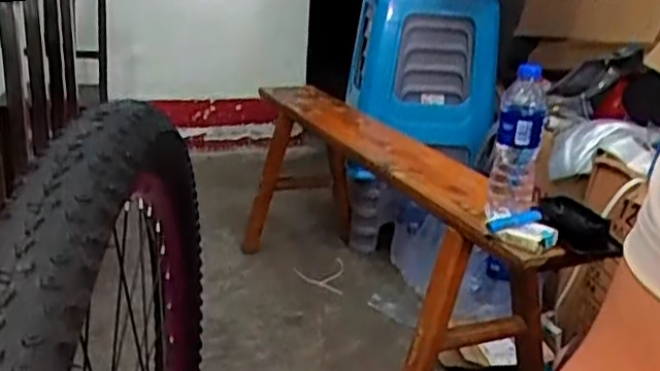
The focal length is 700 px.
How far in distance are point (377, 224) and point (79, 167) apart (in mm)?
1585

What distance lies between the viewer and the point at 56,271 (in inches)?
11.44

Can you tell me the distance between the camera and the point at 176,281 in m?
0.718

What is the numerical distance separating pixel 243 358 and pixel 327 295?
288 millimetres

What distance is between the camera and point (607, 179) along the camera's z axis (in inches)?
52.28

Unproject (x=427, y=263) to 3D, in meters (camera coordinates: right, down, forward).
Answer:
(0.224, 0.179, 1.607)

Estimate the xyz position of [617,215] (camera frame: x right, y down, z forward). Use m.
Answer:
(0.515, 0.055, 1.255)

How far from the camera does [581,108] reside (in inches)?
69.10

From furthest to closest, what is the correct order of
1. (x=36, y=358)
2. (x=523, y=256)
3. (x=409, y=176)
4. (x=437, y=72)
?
(x=437, y=72) > (x=409, y=176) > (x=523, y=256) > (x=36, y=358)

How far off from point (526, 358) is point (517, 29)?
4.328ft

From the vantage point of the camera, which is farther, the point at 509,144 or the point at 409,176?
the point at 409,176

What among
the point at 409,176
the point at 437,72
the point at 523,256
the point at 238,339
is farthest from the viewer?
the point at 437,72

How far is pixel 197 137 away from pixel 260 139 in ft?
1.386

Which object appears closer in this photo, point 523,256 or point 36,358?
point 36,358

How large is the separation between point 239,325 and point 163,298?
2.699 ft

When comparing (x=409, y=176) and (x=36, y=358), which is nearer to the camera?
(x=36, y=358)

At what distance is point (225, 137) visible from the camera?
8.984 feet

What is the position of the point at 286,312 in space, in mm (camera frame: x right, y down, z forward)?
(-96, 279, 1531)

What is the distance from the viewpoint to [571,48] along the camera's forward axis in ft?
7.250

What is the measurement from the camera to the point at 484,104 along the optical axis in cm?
184.4

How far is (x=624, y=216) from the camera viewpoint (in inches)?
49.24

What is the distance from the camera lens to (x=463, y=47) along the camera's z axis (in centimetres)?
195.6

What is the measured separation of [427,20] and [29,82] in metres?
1.171
